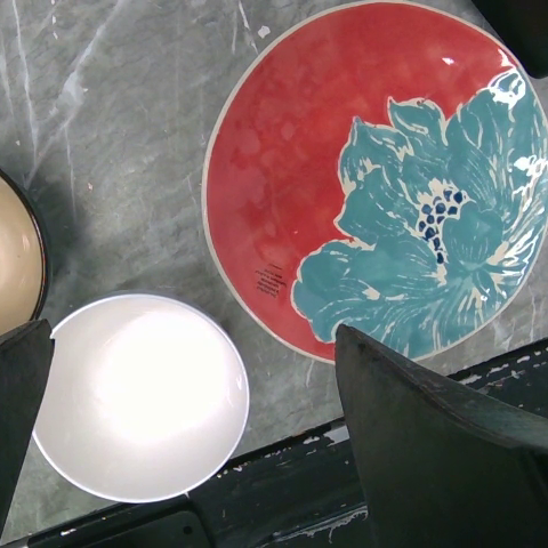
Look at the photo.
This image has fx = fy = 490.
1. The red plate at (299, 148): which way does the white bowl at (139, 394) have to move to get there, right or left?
right
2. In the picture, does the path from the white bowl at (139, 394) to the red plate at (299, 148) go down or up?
up
